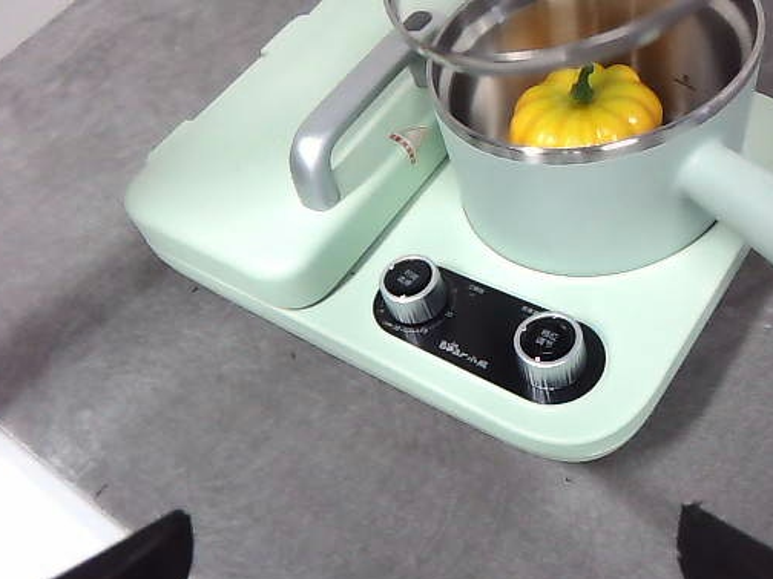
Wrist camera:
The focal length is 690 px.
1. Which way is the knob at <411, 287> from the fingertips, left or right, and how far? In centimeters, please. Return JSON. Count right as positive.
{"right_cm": -1.1}
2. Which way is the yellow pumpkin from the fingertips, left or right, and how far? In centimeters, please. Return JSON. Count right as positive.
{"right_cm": 8.2}
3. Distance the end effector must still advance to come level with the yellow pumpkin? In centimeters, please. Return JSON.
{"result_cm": 27.5}
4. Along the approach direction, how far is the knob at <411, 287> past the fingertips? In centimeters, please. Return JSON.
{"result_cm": 25.0}
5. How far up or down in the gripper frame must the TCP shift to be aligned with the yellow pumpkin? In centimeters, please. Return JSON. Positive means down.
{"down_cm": -6.8}
